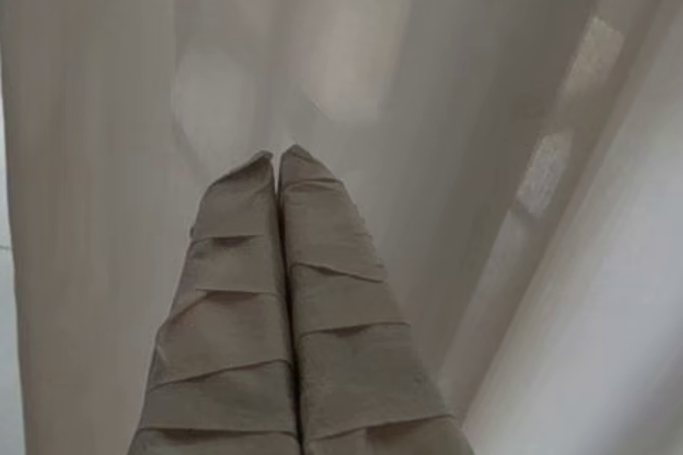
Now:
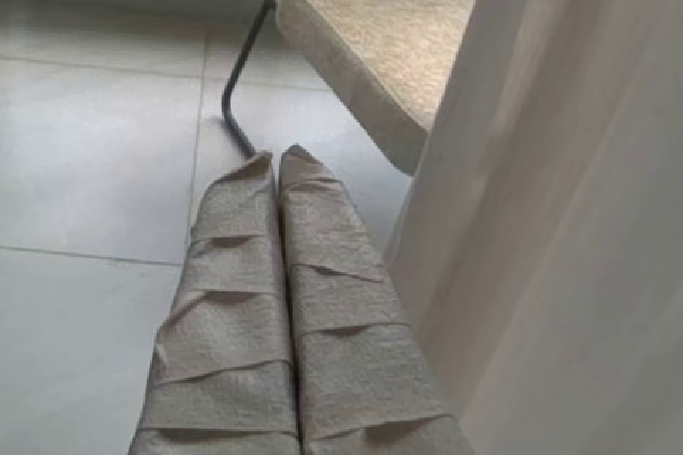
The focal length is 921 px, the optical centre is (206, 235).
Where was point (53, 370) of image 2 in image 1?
out of view
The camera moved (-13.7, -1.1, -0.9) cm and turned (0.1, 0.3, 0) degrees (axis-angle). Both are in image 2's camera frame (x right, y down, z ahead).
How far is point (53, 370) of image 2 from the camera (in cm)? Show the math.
In image 1: out of view, so can't triangulate
Depth by eye ≈ 144.0 cm
